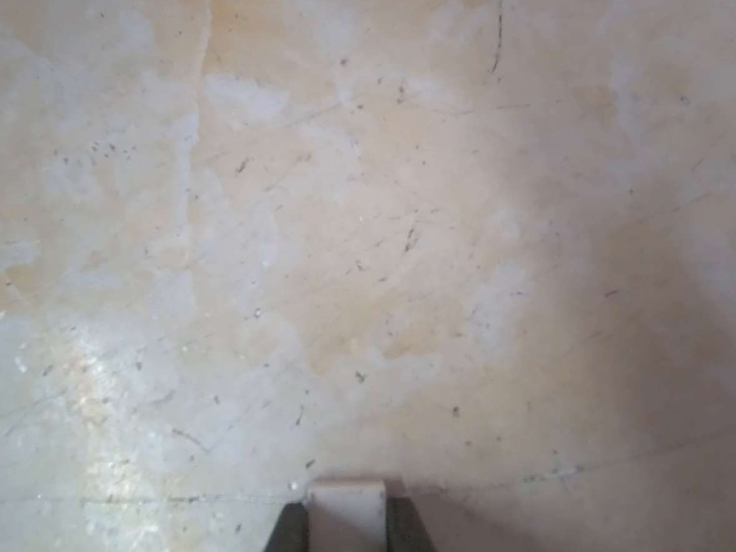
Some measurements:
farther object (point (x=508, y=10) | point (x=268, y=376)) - Point (x=508, y=10).
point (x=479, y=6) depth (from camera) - 13.0 cm.
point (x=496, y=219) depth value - 11.6 cm.
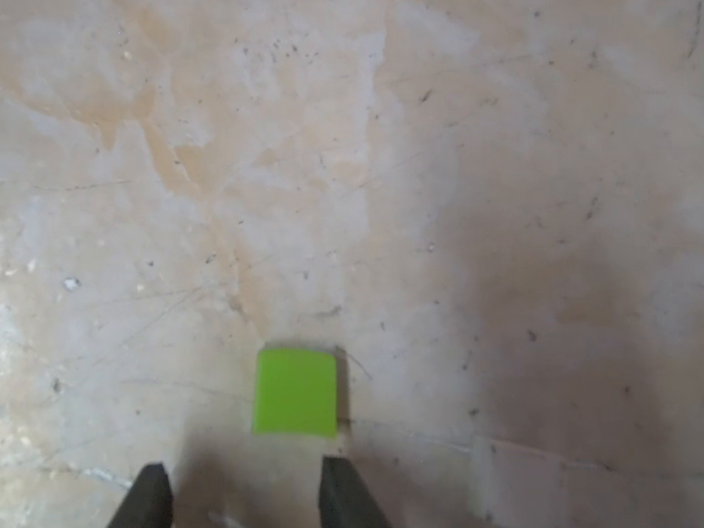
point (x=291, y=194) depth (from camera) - 11.9 cm.
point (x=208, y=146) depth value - 11.6 cm.
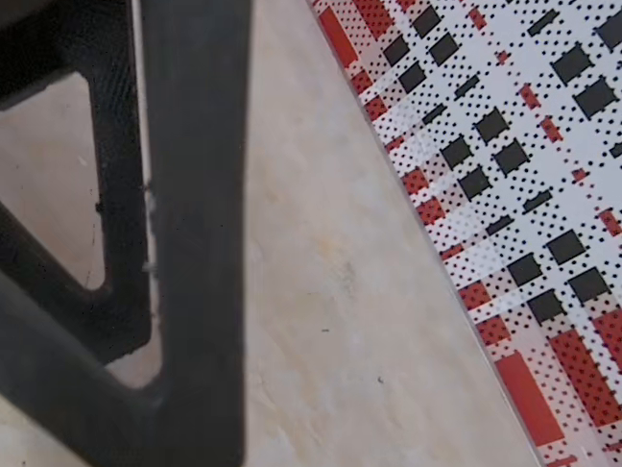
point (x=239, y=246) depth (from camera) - 7.7 cm.
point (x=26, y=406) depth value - 6.9 cm.
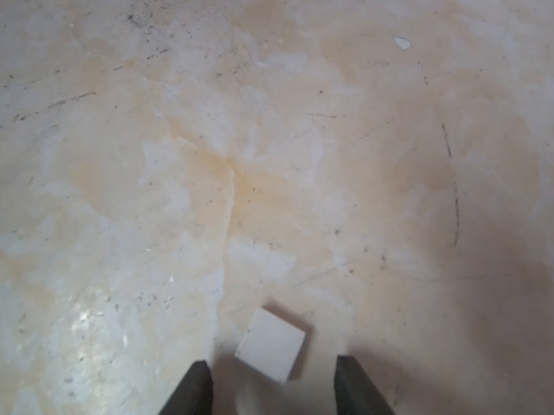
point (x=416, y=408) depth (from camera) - 9.7 cm.
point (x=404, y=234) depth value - 11.4 cm.
